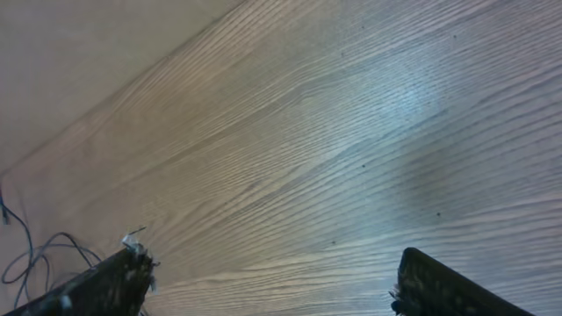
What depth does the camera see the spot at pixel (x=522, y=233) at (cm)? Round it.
About 30 cm.

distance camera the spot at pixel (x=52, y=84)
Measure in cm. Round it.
The spot at pixel (x=52, y=84) sits about 46 cm away.

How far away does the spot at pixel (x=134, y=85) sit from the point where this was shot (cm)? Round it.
About 52 cm from the camera.

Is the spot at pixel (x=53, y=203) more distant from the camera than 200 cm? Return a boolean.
false

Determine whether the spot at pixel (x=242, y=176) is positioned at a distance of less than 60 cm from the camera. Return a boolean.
true

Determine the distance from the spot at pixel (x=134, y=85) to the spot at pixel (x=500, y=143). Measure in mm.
Around 560 mm, point to point.

